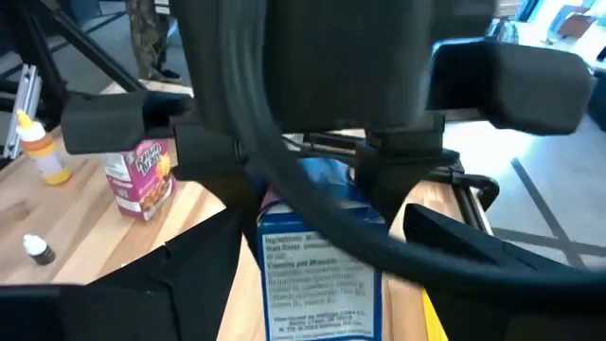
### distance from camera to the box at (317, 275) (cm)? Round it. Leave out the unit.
10

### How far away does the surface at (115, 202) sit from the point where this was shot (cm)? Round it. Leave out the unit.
45

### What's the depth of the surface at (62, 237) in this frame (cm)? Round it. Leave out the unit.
40

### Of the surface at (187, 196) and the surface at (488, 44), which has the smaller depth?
surface at (488, 44)

